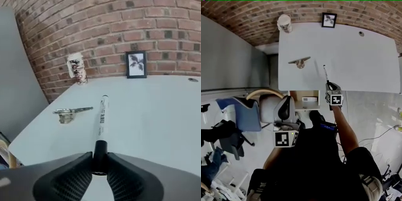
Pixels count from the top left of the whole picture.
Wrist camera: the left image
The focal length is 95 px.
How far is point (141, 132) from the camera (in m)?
0.219
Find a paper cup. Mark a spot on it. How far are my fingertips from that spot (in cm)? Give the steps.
Where the fingertips would meet: pixel (93, 152), depth ≈ 10.7 cm
Paper cup: pixel (77, 68), depth ≈ 50.3 cm
Ahead = object depth - fingertip depth = 50.3 - 10.7 = 39.6 cm
Right of the fingertips ≈ -11.5 cm
Down from the fingertips ≈ -26.8 cm
Straight-line distance = √(ahead² + right² + down²) = √(39.6² + (-11.5)² + (-26.8)²) = 49.2 cm
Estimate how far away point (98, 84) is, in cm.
51.4
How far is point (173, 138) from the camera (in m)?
0.180
